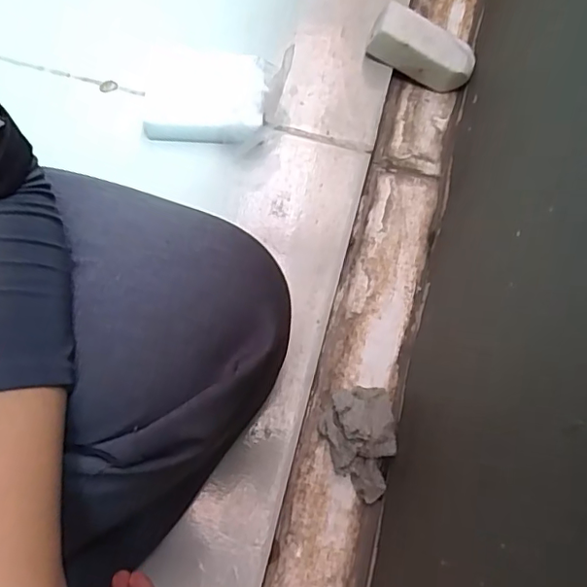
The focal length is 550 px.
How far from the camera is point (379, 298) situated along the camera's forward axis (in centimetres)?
46.8

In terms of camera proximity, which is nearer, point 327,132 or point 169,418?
point 169,418

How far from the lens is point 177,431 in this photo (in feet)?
0.947

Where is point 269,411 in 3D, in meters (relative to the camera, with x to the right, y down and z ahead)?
(-0.019, 0.092, 0.424)

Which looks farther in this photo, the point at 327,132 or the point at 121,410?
the point at 327,132

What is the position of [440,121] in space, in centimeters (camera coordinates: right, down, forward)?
(13.9, -16.2, 51.5)

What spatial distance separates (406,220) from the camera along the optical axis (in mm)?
489

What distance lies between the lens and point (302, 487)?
0.425 metres

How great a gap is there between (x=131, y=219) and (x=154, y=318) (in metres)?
0.069

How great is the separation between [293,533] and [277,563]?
0.080 ft

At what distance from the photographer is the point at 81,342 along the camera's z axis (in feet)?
0.919

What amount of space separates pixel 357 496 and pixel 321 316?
0.469 feet

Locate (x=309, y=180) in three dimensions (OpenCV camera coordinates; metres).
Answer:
(0.014, -0.099, 0.476)

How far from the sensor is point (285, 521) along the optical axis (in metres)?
0.419

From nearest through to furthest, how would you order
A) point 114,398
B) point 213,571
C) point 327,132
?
point 114,398 < point 213,571 < point 327,132

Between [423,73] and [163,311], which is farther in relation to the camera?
[423,73]

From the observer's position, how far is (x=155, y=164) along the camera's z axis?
53.5cm

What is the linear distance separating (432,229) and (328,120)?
0.138 m

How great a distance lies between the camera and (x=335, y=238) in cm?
46.2

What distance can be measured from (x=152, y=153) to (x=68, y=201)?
21.8 centimetres

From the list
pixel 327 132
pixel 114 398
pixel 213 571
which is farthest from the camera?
pixel 327 132

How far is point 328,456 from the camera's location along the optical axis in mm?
430

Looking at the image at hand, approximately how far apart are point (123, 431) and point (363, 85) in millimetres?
385
